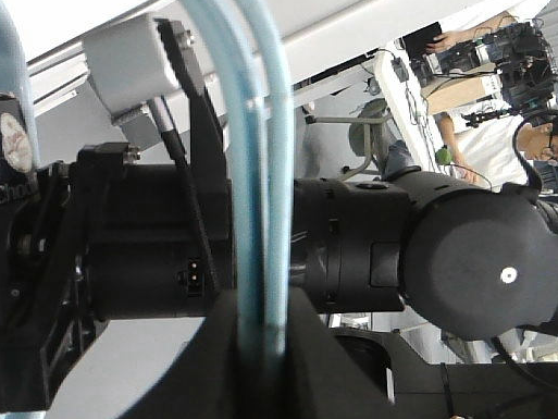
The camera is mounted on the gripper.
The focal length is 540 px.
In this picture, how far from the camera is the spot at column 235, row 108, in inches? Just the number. 3.6
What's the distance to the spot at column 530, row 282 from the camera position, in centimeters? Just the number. 22.1
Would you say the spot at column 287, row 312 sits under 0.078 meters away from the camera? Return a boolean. False
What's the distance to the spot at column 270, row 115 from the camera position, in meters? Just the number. 0.091
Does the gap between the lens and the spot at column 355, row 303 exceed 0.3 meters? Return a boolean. False
